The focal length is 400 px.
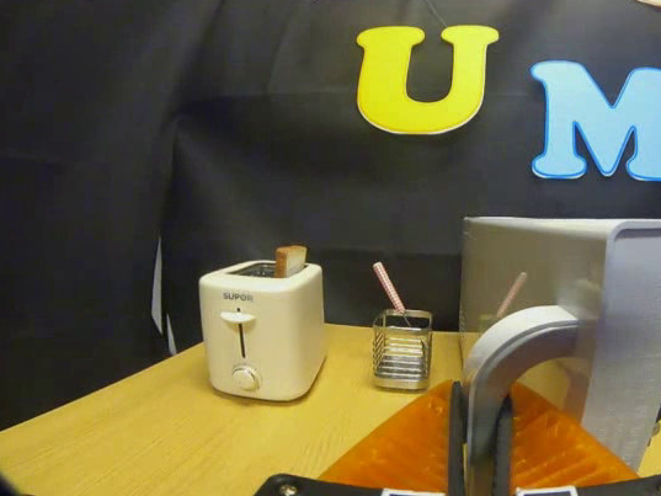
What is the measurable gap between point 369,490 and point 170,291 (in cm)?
104.9

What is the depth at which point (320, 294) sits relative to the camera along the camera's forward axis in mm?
618

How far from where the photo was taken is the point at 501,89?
0.728 metres

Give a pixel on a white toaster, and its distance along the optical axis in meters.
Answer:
(260, 326), 0.463 meters

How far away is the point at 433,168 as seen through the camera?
2.565 feet

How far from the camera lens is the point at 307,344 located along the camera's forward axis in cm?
51.6

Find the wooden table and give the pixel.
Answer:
(171, 469)

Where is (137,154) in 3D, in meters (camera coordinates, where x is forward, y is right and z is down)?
(0.850, -0.474, -0.227)

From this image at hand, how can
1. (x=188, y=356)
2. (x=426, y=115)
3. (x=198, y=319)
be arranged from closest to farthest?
(x=188, y=356) → (x=426, y=115) → (x=198, y=319)

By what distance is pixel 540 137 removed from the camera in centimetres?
70.1

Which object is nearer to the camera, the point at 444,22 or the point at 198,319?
the point at 444,22

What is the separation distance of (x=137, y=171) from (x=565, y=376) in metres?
0.954

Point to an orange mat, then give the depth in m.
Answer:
[408, 451], 0.094 m

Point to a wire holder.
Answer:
[403,350]

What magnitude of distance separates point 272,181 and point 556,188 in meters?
0.614

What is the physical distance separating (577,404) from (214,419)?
43.1 cm

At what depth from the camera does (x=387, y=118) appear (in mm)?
806

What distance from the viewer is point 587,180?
2.197 feet

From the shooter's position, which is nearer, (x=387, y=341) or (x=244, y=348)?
(x=244, y=348)

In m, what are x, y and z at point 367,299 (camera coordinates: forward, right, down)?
(0.858, 0.076, 0.126)

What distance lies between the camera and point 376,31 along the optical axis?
2.716 feet
